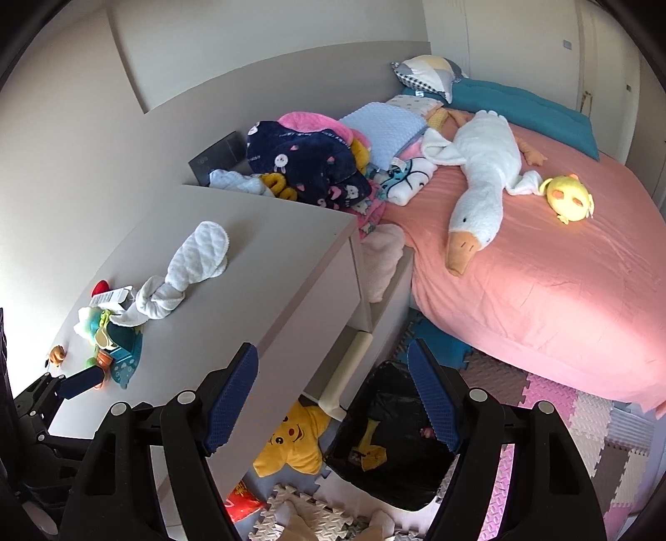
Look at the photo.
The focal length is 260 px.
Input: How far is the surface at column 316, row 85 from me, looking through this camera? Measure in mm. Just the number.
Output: 761
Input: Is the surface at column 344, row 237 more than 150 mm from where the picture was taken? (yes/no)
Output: Yes
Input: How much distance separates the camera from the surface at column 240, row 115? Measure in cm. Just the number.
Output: 58.8
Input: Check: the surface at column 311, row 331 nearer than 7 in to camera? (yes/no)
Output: No
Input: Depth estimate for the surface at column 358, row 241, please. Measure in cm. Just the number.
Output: 34.6
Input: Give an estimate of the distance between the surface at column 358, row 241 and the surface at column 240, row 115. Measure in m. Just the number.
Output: 0.567
